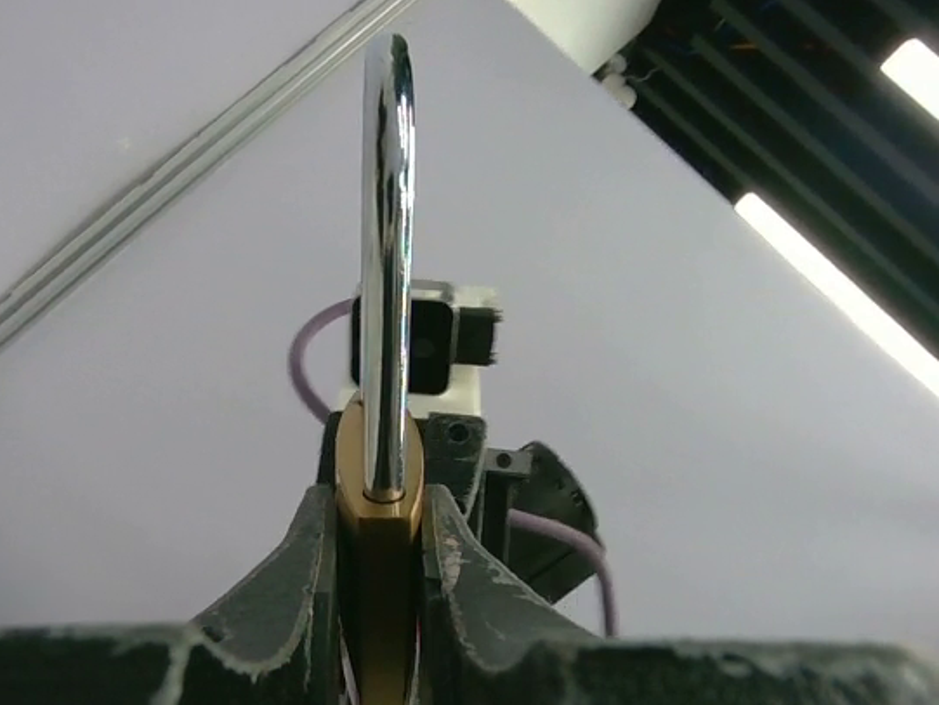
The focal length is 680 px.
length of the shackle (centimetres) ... 7.0
